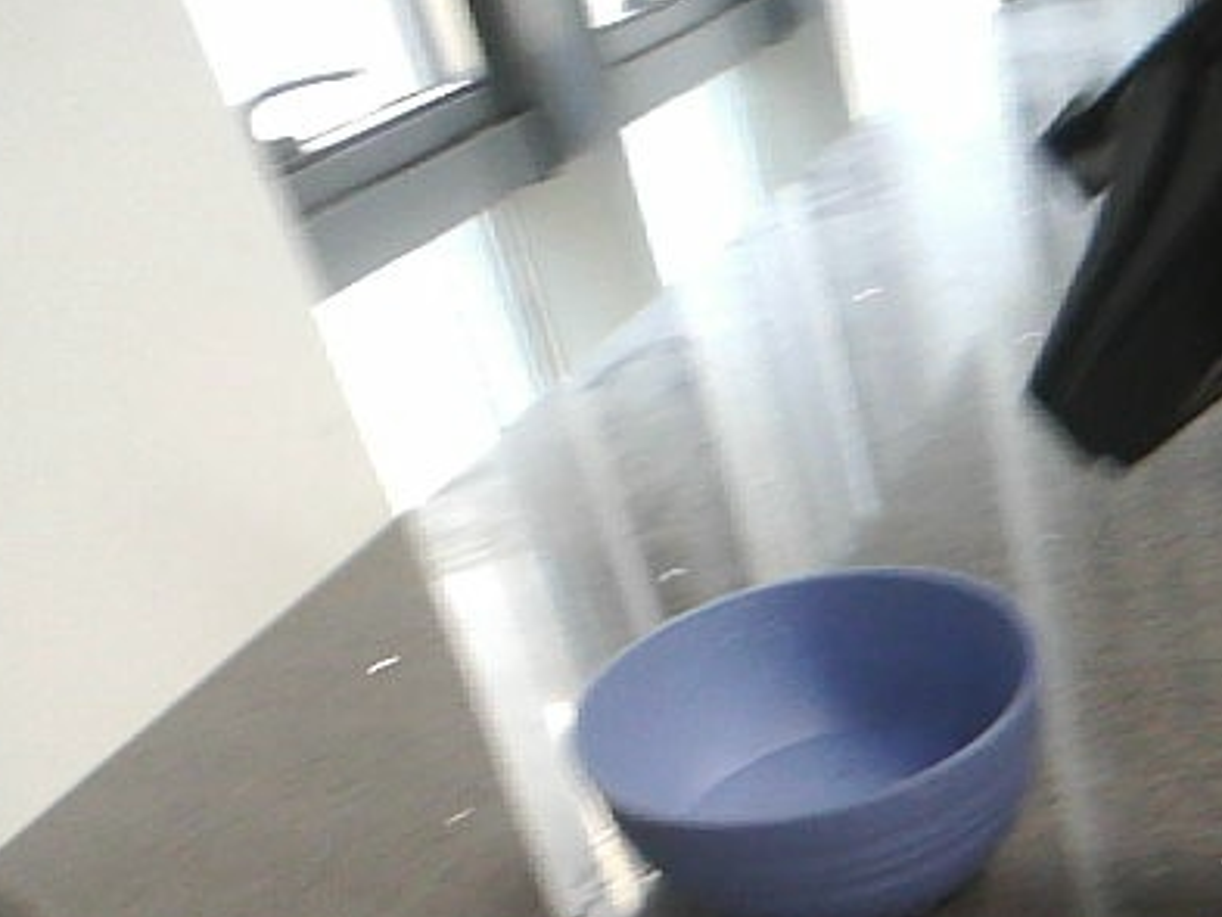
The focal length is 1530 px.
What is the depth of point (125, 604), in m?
0.682
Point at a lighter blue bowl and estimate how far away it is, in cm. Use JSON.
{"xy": [810, 747], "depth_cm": 51.4}
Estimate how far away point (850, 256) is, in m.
1.152
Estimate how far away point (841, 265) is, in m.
1.138
